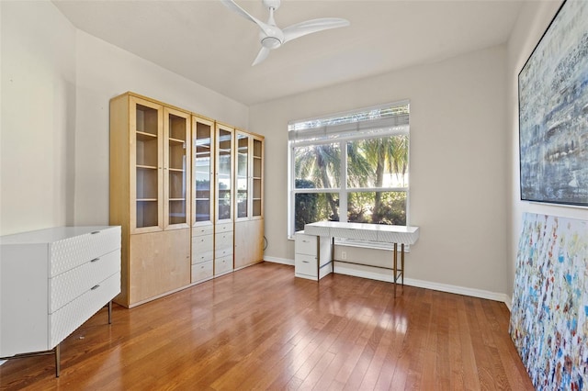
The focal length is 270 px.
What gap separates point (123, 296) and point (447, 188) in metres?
3.93

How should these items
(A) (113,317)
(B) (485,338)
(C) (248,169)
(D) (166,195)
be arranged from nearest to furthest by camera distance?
(B) (485,338) → (A) (113,317) → (D) (166,195) → (C) (248,169)

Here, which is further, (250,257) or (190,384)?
(250,257)

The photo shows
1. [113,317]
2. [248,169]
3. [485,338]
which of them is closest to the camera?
[485,338]

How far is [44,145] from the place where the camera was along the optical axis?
2.42m

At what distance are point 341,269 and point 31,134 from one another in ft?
12.5

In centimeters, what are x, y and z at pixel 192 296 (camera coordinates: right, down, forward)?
(-121, 120, 320)

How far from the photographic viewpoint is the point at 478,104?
312cm

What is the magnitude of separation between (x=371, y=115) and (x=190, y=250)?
3121 millimetres

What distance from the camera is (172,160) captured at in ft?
11.0

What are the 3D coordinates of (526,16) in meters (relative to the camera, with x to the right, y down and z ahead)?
(1.96, -1.51, 2.27)

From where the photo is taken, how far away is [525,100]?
2.18m

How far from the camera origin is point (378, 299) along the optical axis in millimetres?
3082

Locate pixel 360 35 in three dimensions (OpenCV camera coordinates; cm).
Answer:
(70, -168, 281)

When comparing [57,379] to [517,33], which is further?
[517,33]

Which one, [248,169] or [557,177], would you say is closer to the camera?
[557,177]

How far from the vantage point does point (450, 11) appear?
247 centimetres

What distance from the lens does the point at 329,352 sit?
2047mm

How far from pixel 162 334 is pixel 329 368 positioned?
1.45 meters

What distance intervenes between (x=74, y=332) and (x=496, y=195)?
440 cm

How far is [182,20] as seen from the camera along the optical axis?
2.61 m

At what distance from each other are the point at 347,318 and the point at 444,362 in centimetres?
89

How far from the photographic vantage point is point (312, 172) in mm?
4508
